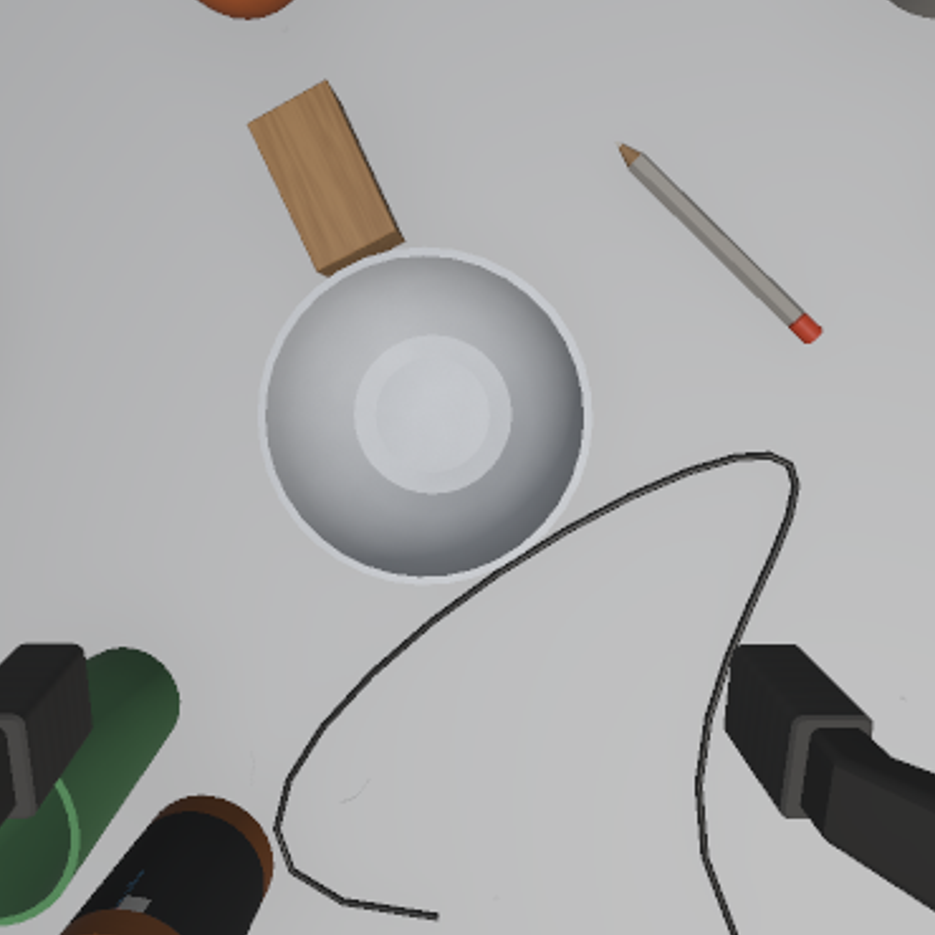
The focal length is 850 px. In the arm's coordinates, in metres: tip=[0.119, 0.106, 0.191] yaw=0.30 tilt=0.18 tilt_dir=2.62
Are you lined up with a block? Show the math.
Block: at (324, 180)
Where the gripper would land: (474, 489)
Gap right in the picture ≈ -0.056 m
Gap up in the picture ≈ 0.118 m
Picture right, in the arm's axes = (cos(yaw), sin(yaw)) = (cos(0.30), sin(0.30)) = (0.955, 0.296)
Picture up, in the arm's axes = (-sin(yaw), cos(yaw)) = (-0.296, 0.955)
Move = gap right × picture right + gap up × picture up = -0.056 × (0.955, 0.296) + 0.118 × (-0.296, 0.955) = (-0.088, 0.096) m
New position = tip + move = (0.119, 0.106) + (-0.088, 0.096) = (0.031, 0.202) m
Length of the move = √((-0.088)² + 0.096²) = 0.130 m
Lined up (within 0.02 m)? 0.130 ≥ 0.02, so no
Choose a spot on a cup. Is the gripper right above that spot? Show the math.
Cup: at (87, 789)
Where the gripper would land: (474, 489)
Gap right in the picture ≈ -0.125 m
Gap up in the picture ≈ -0.091 m
Picture right, in the arm's axes = (cos(yaw), sin(yaw)) = (cos(0.30), sin(0.30)) = (0.955, 0.296)
Picture up, in the arm's axes = (-sin(yaw), cos(yaw)) = (-0.296, 0.955)
Move = gap right × picture right + gap up × picture up = -0.125 × (0.955, 0.296) + (-0.091) × (-0.296, 0.955) = (-0.092, -0.124) m
New position = tip + move = (0.119, 0.106) + (-0.092, -0.124) = (0.027, -0.018) m
Length of the move = √((-0.092)² + (-0.124)²) = 0.154 m
Lined up (within 0.02 m)? 0.154 ≥ 0.02, so no
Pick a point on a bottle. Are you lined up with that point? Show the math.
Bottle: at (160, 921)
Where the gripper would land: (474, 489)
Gap right in the picture ≈ -0.109 m
Gap up in the picture ≈ -0.148 m
Picture right, in the arm's axes = (cos(yaw), sin(yaw)) = (cos(0.30), sin(0.30)) = (0.955, 0.296)
Picture up, in the arm's axes = (-sin(yaw), cos(yaw)) = (-0.296, 0.955)
Move = gap right × picture right + gap up × picture up = -0.109 × (0.955, 0.296) + (-0.148) × (-0.296, 0.955) = (-0.060, -0.174) m
New position = tip + move = (0.119, 0.106) + (-0.060, -0.174) = (0.059, -0.068) m
Length of the move = √((-0.060)² + (-0.174)²) = 0.184 m
Lined up (within 0.02 m)? 0.184 ≥ 0.02, so no
